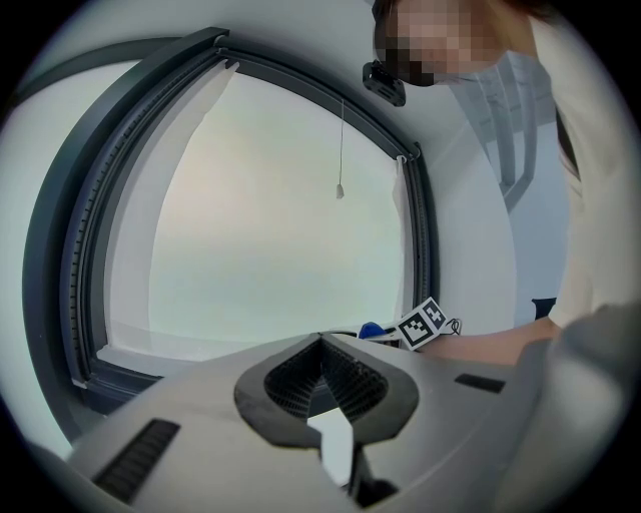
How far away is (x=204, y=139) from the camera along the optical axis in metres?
0.22

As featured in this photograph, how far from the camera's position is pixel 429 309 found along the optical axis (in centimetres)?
24.8

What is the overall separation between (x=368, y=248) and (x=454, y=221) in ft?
1.16

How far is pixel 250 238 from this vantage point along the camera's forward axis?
0.26 metres

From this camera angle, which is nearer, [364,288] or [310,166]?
[310,166]

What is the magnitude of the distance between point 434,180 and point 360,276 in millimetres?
518

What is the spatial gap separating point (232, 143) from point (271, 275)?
0.952 feet

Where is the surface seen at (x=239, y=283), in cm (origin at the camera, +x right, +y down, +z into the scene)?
(-14.0, 4.4, 24.5)

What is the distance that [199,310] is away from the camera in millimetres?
206

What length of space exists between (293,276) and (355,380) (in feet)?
0.80

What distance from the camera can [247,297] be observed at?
9.84 inches

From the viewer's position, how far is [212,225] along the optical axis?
228 mm

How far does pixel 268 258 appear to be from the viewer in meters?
0.28

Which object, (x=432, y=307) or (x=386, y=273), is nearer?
(x=432, y=307)

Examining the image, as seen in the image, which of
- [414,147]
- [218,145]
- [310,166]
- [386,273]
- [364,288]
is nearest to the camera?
[218,145]

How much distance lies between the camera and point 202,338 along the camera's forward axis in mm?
201

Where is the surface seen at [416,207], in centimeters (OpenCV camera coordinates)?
(37.0, -19.2, 50.9)

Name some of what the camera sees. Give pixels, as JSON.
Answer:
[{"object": "blue cloth", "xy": [371, 328]}]
